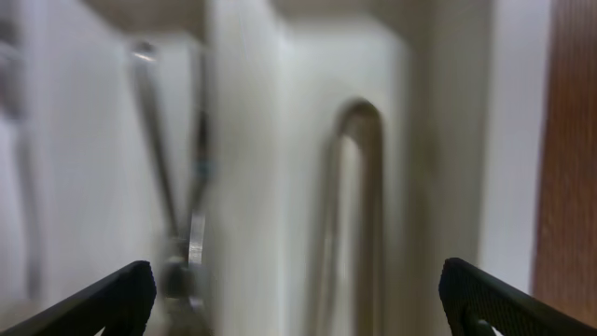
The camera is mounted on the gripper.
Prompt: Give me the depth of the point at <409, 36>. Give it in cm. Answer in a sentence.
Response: In camera coordinates, the point at <409, 36> has a depth of 14.4 centimetres.

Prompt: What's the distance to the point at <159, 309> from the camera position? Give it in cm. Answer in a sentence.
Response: The point at <159, 309> has a depth from the camera of 19.7 centimetres.

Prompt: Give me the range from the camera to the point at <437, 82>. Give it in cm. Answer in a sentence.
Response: The camera is separated from the point at <437, 82> by 14.1 centimetres.

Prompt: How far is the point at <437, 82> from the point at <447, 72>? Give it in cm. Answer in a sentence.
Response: The direct distance between the point at <437, 82> and the point at <447, 72> works out to 0.6 centimetres.

